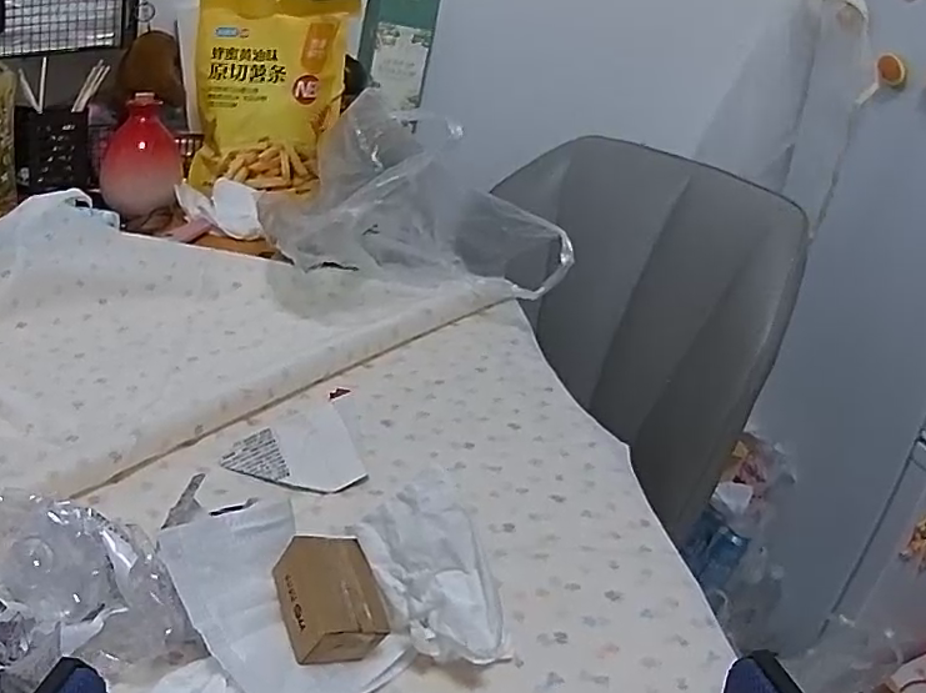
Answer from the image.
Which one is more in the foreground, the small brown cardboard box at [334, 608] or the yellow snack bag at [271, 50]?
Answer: The small brown cardboard box
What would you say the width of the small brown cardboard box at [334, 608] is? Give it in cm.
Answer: 4.0 cm
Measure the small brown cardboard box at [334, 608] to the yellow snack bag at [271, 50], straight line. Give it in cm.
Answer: 76.6 cm
